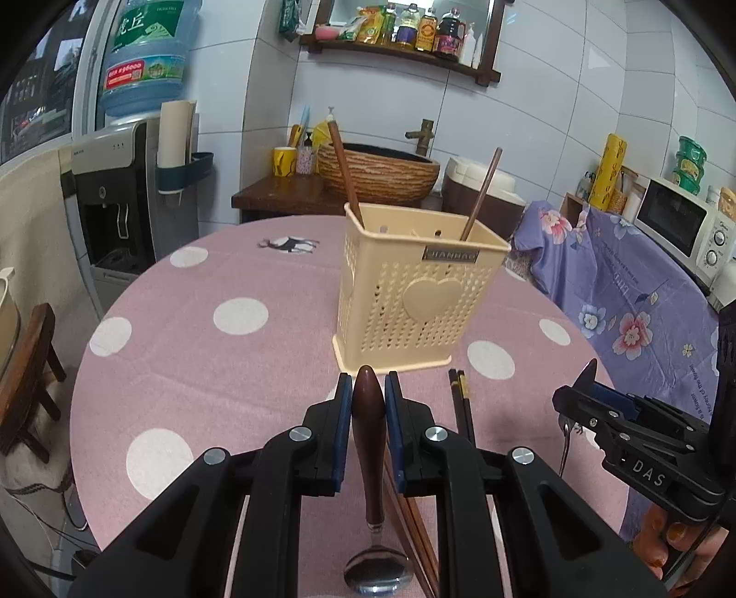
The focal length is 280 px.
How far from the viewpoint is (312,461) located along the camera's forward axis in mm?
65

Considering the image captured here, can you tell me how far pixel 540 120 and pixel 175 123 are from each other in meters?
1.295

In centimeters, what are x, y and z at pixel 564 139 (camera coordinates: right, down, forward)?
(86.9, -75.1, 85.6)

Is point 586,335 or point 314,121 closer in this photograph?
point 586,335

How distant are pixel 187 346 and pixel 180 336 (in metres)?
0.021

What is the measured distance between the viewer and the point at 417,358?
293mm

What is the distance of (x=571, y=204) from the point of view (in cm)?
99.5

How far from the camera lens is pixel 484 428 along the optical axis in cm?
24.9

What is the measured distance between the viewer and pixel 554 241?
0.677m

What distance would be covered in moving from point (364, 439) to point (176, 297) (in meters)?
0.337

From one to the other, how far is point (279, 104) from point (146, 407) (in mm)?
1025

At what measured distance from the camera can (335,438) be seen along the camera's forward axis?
74 millimetres

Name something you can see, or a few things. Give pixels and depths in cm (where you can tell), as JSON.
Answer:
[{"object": "microwave", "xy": [681, 225]}, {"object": "pink dotted table", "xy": [207, 359], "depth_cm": 25.7}, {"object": "sink basin", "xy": [382, 168], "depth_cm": 65.8}, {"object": "spoon", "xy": [372, 441], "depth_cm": 11.3}, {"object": "cream perforated utensil holder", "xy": [414, 294], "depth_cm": 22.8}, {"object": "water dispenser", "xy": [115, 193]}]

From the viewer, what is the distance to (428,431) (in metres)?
0.073

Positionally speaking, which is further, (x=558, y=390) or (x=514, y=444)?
(x=514, y=444)

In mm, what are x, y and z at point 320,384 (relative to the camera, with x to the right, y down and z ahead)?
(-46, 74, 264)

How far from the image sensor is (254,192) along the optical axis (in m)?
0.711
